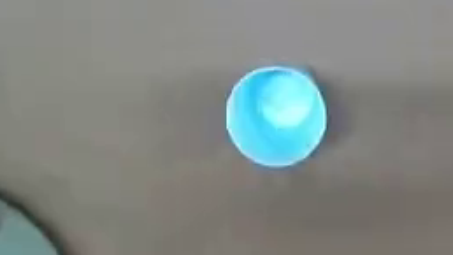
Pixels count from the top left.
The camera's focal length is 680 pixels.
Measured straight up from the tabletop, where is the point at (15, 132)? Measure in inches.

Its height is 0.0 inches.

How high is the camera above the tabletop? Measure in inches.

It's 23.1 inches up.

